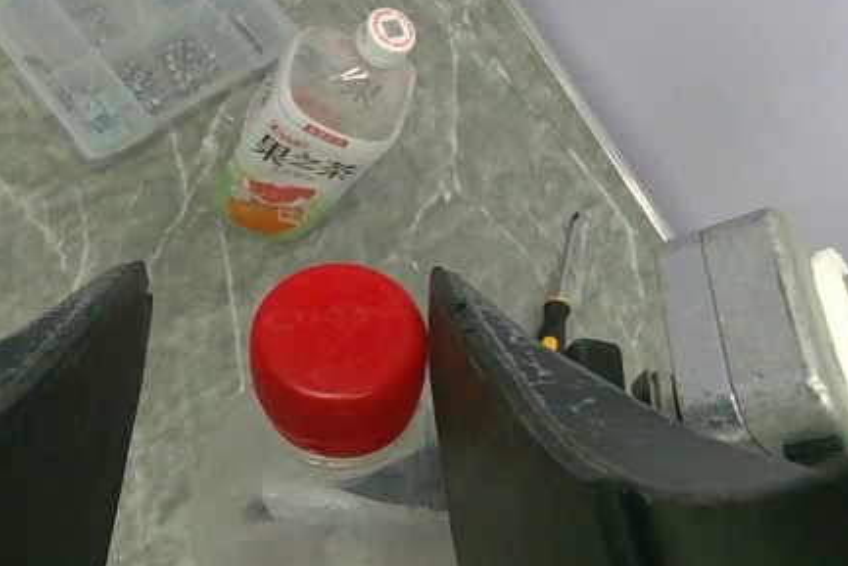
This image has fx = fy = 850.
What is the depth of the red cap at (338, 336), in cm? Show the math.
Real span ~ 3.4 cm
Edges: (338, 265), (338, 457)
Span in the image = 457 - 265 = 192 px
Distance = focal length * real span / span in the image = 850 * 3.4 / 192 = 15.1 cm
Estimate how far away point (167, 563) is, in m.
0.517
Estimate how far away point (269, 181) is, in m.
0.556
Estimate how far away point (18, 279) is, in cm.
55.5
